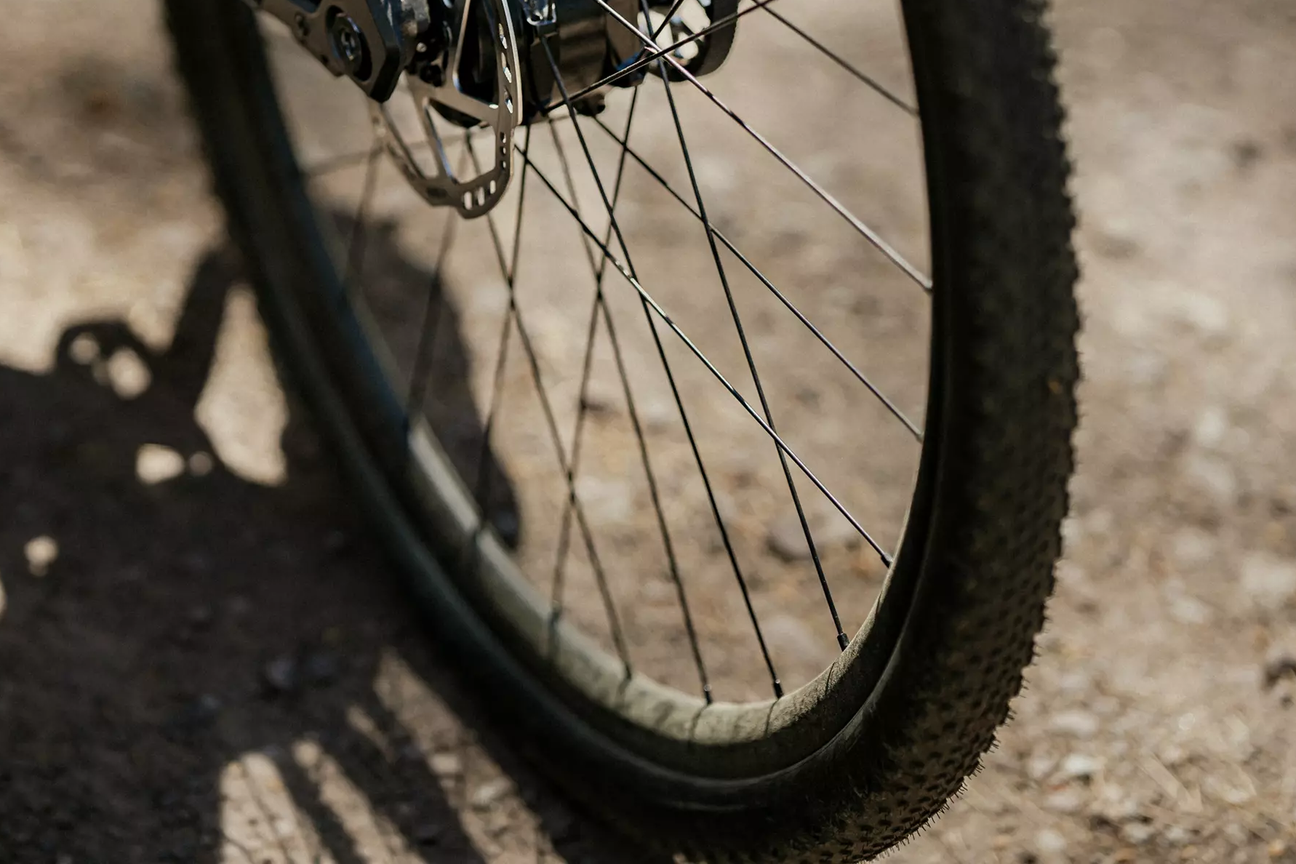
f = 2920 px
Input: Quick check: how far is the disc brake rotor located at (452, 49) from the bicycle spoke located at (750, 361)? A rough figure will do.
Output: That's roughly 0.15m.
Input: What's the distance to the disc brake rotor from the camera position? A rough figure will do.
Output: The depth is 1.04m.
